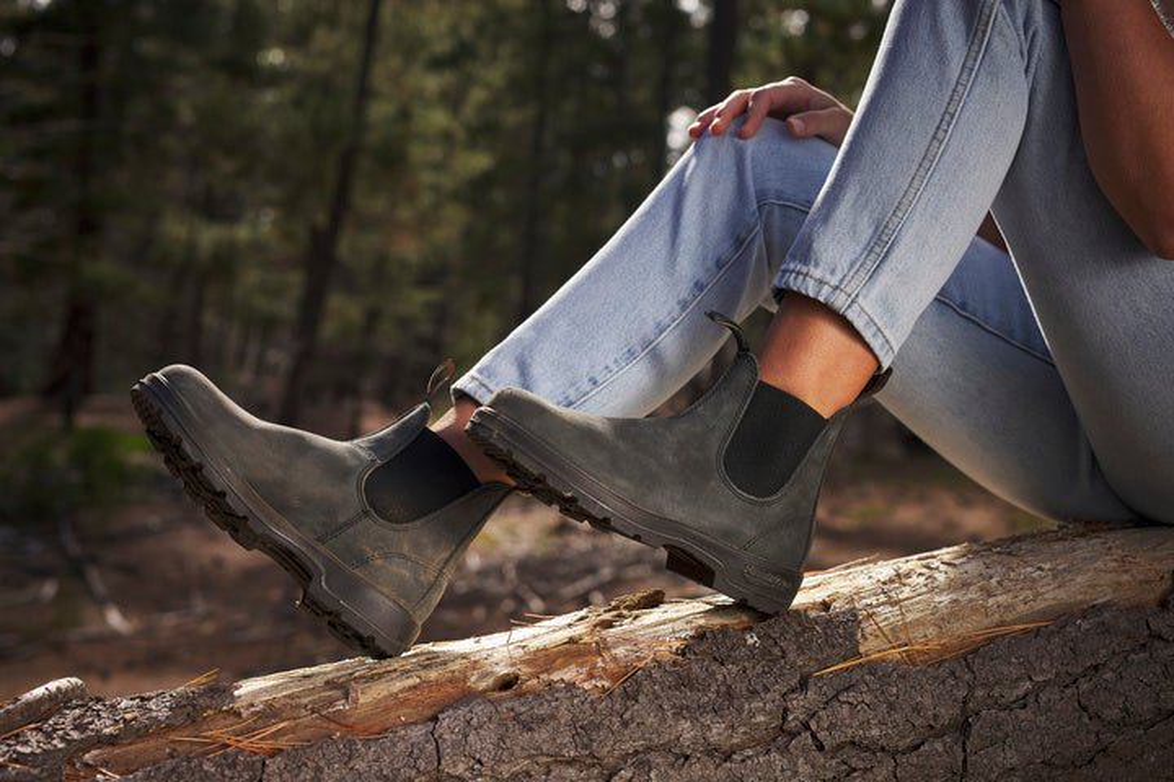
**Question:** Find the distance between the jeans cuff at column 840, row 307 and the camera. (in meters)
**Answer:** 1.160 m

**Question:** Which has more distance from the camera: the rubber boot sole at column 631, row 518 or point column 943, row 362?
**Answer:** point column 943, row 362

**Question:** How far off is the gray leather boot at column 679, row 479 from whoever took this picture? (in meters)
**Answer:** 1.181 m

